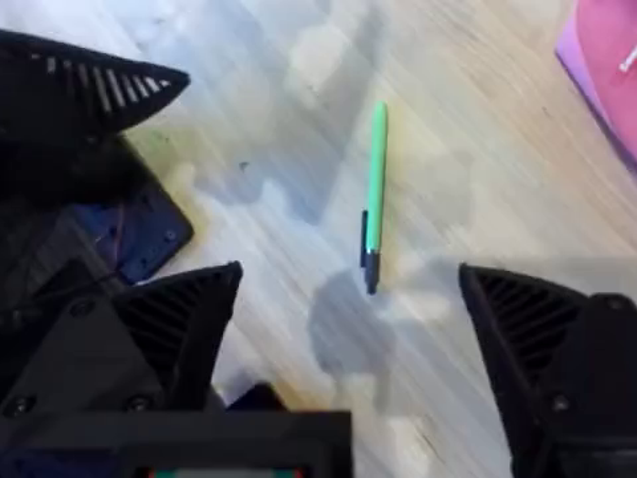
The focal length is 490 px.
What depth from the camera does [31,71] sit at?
0.206 m

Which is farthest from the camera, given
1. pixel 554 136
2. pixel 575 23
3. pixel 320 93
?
pixel 320 93

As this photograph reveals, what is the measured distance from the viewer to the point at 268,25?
399mm

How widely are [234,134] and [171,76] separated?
14.6cm

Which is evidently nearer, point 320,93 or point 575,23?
point 575,23

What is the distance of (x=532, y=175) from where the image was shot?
34.0cm

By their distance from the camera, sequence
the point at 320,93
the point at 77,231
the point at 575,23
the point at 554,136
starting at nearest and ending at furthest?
the point at 575,23 < the point at 554,136 < the point at 320,93 < the point at 77,231

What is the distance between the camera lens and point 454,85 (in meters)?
0.356

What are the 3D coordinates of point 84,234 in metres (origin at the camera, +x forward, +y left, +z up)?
(0.433, 0.203, 0.004)

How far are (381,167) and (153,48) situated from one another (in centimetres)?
23.0

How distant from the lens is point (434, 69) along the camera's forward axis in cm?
36.1

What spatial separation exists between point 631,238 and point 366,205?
18.6cm

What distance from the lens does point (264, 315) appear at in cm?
39.5

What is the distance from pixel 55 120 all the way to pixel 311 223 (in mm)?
203

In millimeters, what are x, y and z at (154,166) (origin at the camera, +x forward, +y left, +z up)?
(425, 140, 62)

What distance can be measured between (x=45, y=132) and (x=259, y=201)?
0.193 metres

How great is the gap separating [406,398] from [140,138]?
0.310 metres

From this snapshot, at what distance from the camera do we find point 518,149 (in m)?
0.343

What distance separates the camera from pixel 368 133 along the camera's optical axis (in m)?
0.374

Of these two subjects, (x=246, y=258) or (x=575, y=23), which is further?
(x=246, y=258)

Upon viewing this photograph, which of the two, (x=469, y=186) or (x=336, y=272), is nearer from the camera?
(x=469, y=186)

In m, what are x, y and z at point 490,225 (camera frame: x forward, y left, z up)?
(0.348, -0.125, 0.010)

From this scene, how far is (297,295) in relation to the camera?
0.388 meters
